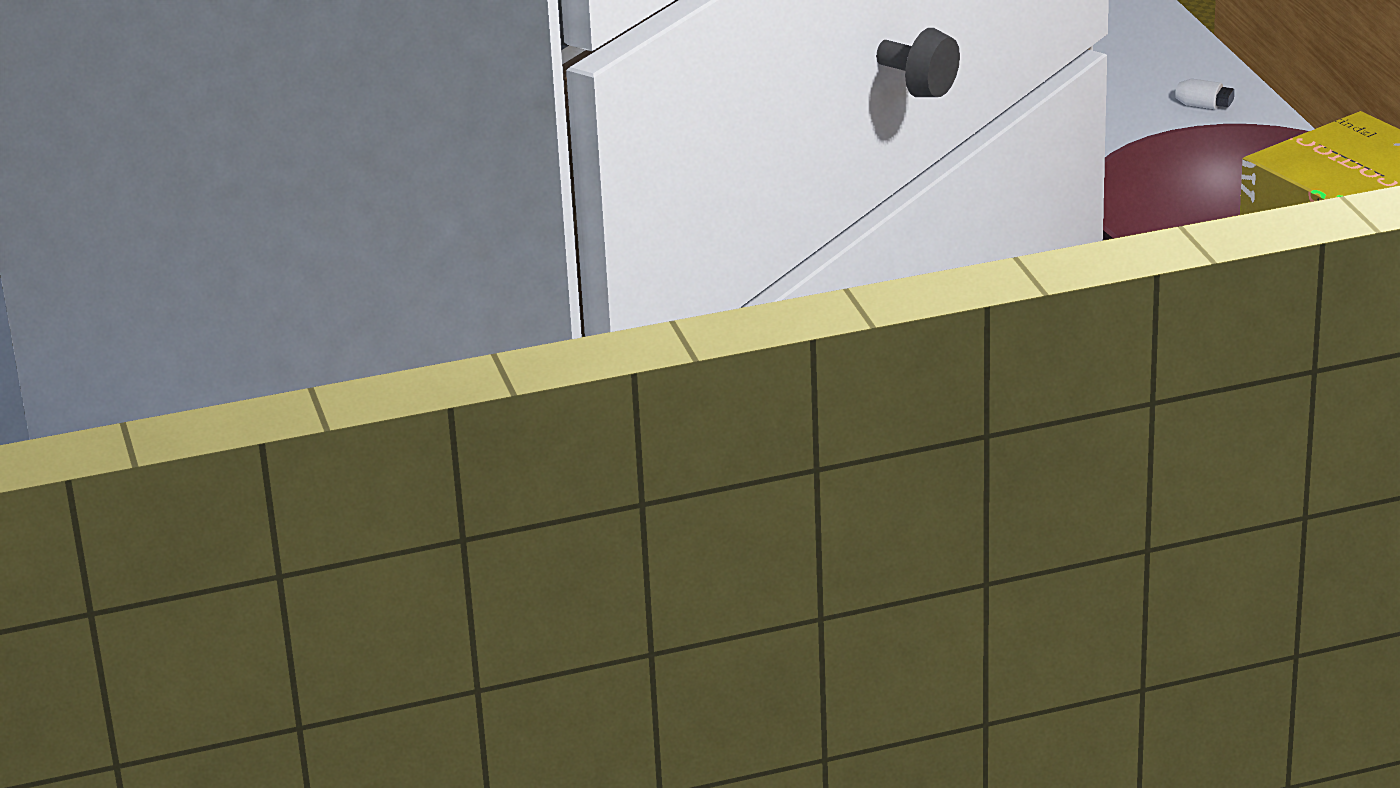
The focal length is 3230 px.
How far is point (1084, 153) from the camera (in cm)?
144.0
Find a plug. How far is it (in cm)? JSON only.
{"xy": [1204, 94], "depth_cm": 168.1}
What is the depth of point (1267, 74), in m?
2.300
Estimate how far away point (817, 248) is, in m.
1.267
